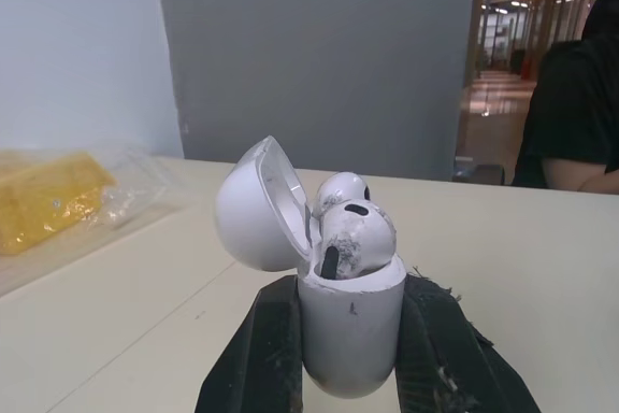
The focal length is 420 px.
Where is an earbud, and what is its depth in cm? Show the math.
Position in the image: (359, 233)
Edges: (321, 239), (396, 239)
Apparent size = 396 − 321 = 75 px
Real size ≈ 1.4 cm
Depth = focal length × real size / apparent size = 420 × 1.4 / 75 = 7.8 cm
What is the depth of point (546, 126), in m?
0.860
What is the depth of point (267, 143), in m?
0.087
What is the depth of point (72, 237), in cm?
43.7
